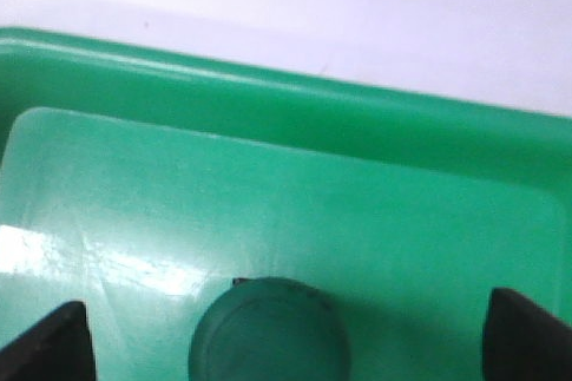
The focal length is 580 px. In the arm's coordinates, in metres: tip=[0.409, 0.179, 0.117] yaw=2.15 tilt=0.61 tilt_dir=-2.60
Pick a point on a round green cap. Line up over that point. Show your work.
Round green cap: at (270, 362)
Going straight down, the gripper lands at: (295, 338)
Offset right in the image ≈ -0.006 m
Offset up in the image ≈ -0.006 m
Image right, in the arm's axes = (cos(yaw), sin(yaw)) = (cos(2.15), sin(2.15)) = (-0.547, 0.837)
Image up, in the arm's axes = (-sin(yaw), cos(yaw)) = (-0.837, -0.547)
Move = offset right × image right + offset up × image up = -0.006 × (-0.547, 0.837) + (-0.006) × (-0.837, -0.547) = (0.008, -0.002) m
New position = tip + move = (0.409, 0.179) + (0.008, -0.002) = (0.417, 0.177) m
Distance to move = √(0.008² + (-0.002)²) = 0.008 m
Lined up already (within 0.02 m)? 0.008 < 0.02, so yes
